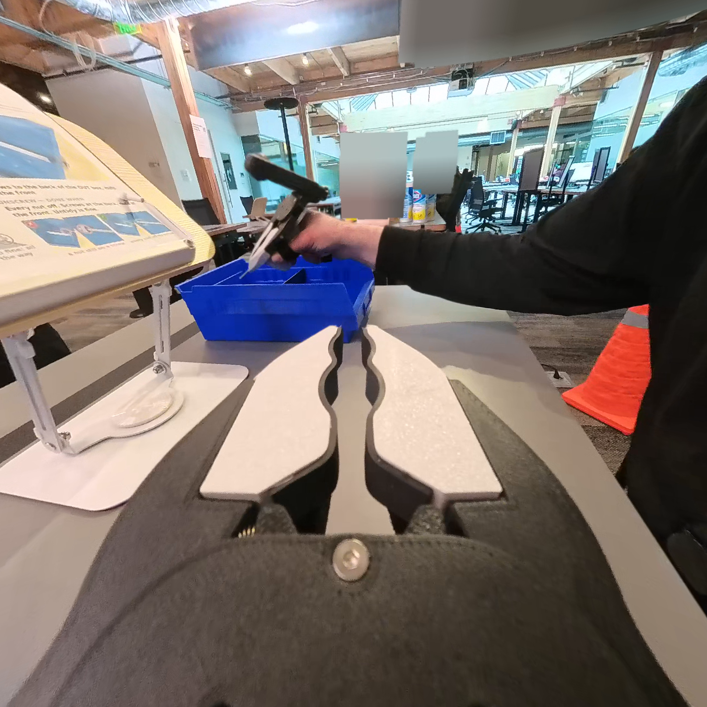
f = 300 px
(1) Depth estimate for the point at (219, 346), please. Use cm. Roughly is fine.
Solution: 50 cm or so.
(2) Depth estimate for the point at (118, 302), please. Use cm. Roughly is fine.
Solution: 352 cm or so.
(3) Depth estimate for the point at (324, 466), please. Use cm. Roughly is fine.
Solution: 7 cm or so.
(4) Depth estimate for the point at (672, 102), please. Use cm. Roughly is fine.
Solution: 457 cm or so.
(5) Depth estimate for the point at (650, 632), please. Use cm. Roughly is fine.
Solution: 16 cm or so.
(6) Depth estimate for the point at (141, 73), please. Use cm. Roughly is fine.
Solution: 443 cm or so.
